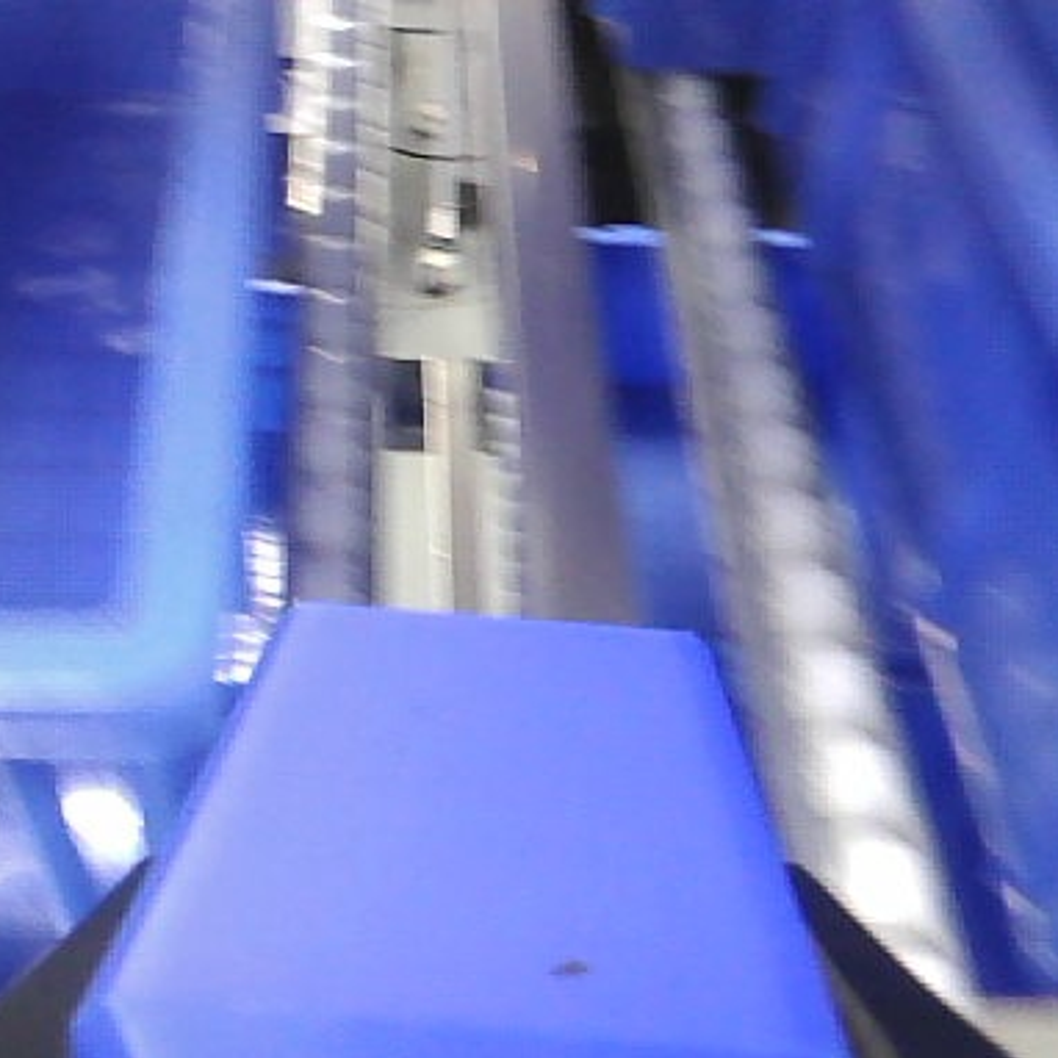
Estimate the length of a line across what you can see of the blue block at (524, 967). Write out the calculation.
True size ~ 4.2 cm
Edge pixels: (109, 967), (815, 967)
Size in pixels = 815 - 109 = 706 px
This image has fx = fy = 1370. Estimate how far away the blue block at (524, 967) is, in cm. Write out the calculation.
Distance from the camera = focal length * true size / size in pixels = 1370 * 4.2 / 706 = 8.2 cm
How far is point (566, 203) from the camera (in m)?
0.600
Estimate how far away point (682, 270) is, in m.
0.644
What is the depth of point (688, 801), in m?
0.100
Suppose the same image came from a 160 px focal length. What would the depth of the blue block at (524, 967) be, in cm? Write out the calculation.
Distance from the camera = focal length * true size / size in pixels = 160 * 4.2 / 706 = 1.0 cm
